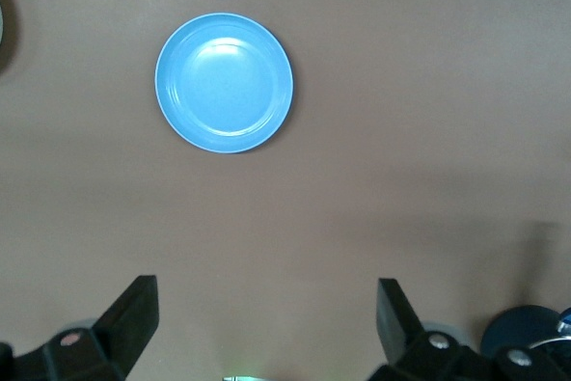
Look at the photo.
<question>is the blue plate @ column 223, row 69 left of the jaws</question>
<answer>Yes.</answer>
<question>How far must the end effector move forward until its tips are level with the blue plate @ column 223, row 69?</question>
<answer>~40.2 cm.</answer>
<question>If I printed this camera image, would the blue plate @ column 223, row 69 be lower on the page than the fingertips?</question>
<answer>No.</answer>
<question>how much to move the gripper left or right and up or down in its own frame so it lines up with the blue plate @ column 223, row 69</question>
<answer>9.1 cm to the left / 13.3 cm up.</answer>
